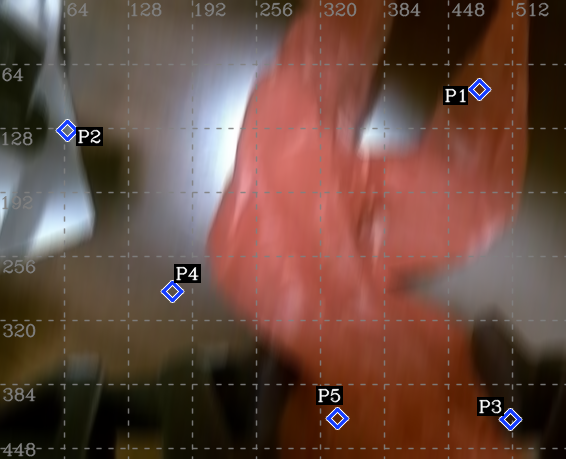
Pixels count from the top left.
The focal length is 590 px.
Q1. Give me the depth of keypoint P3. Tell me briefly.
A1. Estimated at 9.7 cm.

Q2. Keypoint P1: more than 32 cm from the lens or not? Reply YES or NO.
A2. NO

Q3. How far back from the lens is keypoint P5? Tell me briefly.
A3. Roughly 12.5 cm.

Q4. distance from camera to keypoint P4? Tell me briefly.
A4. Around 20.2 cm.

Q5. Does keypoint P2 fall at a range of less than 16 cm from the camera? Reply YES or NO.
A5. NO

